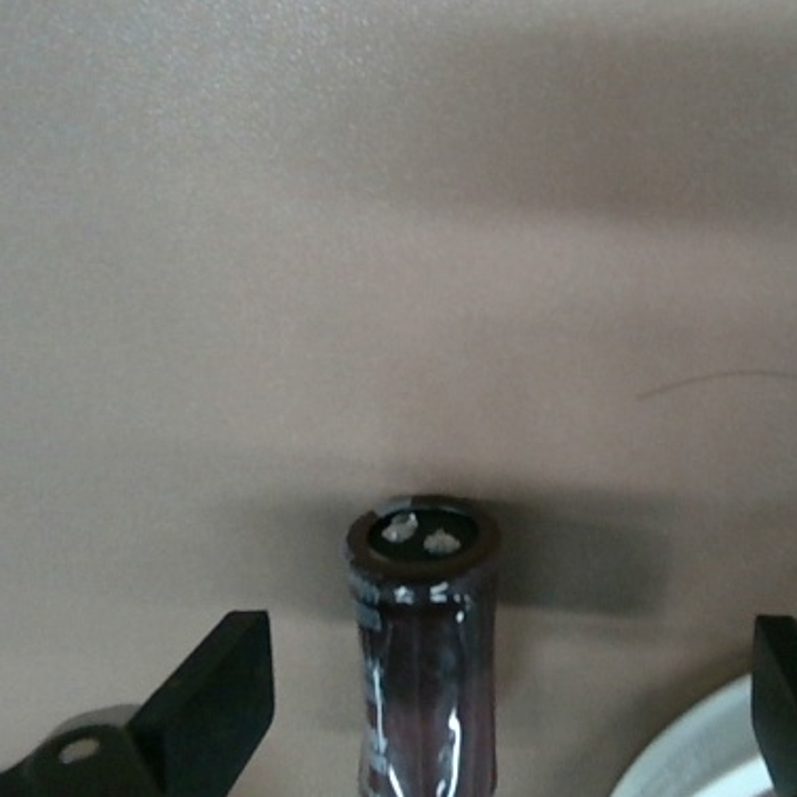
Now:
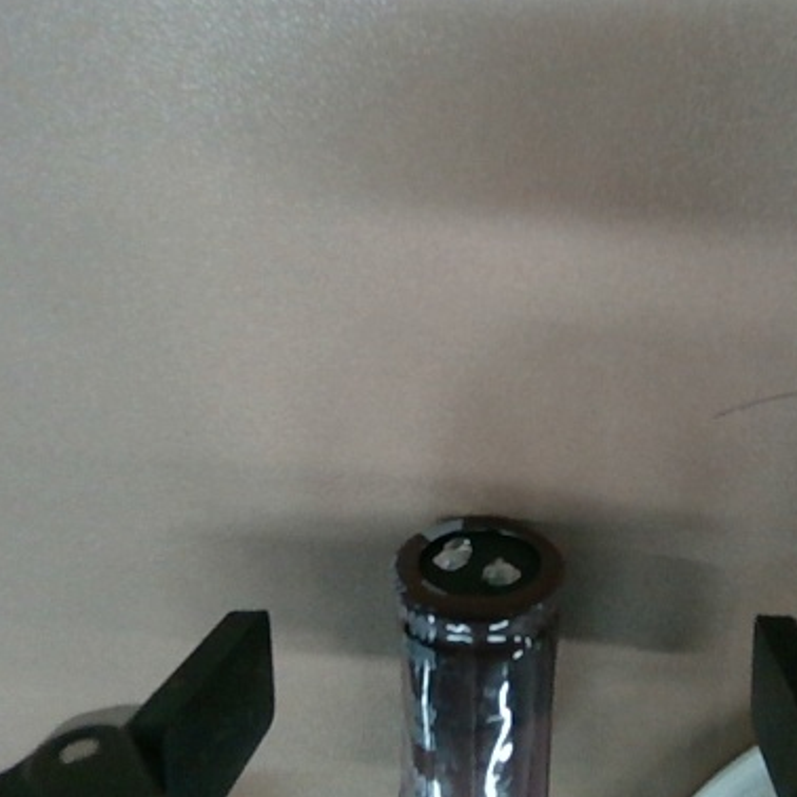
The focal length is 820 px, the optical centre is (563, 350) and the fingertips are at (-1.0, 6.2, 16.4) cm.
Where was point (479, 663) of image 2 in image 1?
[423, 623]
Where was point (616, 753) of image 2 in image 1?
[562, 717]
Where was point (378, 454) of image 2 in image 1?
[337, 438]
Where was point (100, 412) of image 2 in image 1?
[82, 406]
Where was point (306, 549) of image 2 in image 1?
[273, 528]
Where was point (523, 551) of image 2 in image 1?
[463, 523]
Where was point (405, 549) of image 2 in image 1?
[357, 524]
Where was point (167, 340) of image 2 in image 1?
[145, 338]
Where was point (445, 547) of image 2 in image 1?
[393, 521]
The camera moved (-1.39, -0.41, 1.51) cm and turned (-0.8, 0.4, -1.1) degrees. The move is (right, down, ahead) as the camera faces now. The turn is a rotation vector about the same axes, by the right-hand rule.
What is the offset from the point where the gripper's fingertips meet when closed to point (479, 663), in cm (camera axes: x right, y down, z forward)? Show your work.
Match in image 1: (423, 623)
Lens distortion: small
Without the rotation = (423, 623) rotated by (0.8, -0.4, 1.1) degrees = (413, 608)
Disparity in x = 413 − 479 = -66 px
Pixels from centre = 413 − 563 = -150 px
Depth = (focal length × move right − pixels from centre × move ahead) / disparity = (820 × (-1.39) − (-150) × 1.51) / (-66) = (-1139.8 − (-226.5)) / (-66) = -913.3 / (-66) = 13.8 cm
Right of the camera = (x − centre x) × depth / focal length = (479 − 563) × 13.8 / 820 = -1.4 cm
Down from the camera = (y − centre y) × depth / focal length = (663 − 350) × 13.8 / 820 = 5.3 cm
Offset = (right, down, depth) − fingertips = (-1.4, 5.3, 13.8) − (-1.0, 6.2, 16.4) = (-0.4, -0.9, -2.6) cm
Between the fingers? maybe
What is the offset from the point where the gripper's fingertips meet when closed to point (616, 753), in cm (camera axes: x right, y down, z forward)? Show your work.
Match in image 1: (562, 717)
Lens distortion: small
Without the rotation = (562, 717) rotated by (0.8, -0.4, 1.1) degrees = (549, 703)
Disparity in x = 549 − 616 = -67 px
Pixels from centre = 549 − 563 = -14 px
Depth = (focal length × move right − pixels from centre × move ahead) / disparity = (820 × (-1.39) − (-14) × 1.51) / (-67) = (-1139.8 − (-21.14)) / (-67) = -1118.66 / (-67) = 16.7 cm
Right of the camera = (x − centre x) × depth / focal length = (616 − 563) × 16.7 / 820 = 1.1 cm
Down from the camera = (y − centre y) × depth / focal length = (753 − 350) × 16.7 / 820 = 8.2 cm
Offset = (right, down, depth) − fingertips = (1.1, 8.2, 16.7) − (-1.0, 6.2, 16.4) = (2.1, 2.0, 0.3) cm
Between the fingers? no
